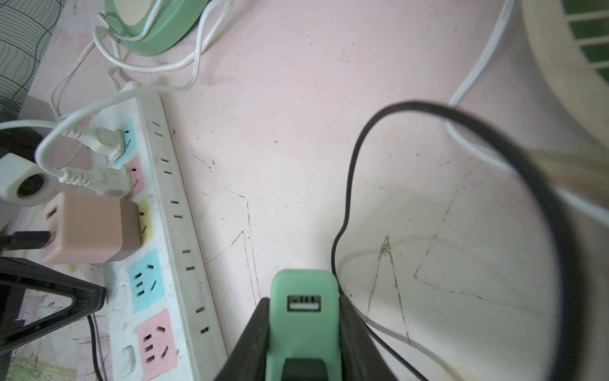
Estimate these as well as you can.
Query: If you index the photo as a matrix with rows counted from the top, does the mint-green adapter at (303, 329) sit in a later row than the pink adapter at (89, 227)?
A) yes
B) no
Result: A)
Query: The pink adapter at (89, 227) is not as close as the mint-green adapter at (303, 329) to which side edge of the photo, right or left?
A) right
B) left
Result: A)
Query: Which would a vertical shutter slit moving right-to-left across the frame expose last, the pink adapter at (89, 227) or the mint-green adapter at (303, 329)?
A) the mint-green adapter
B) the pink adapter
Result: B)
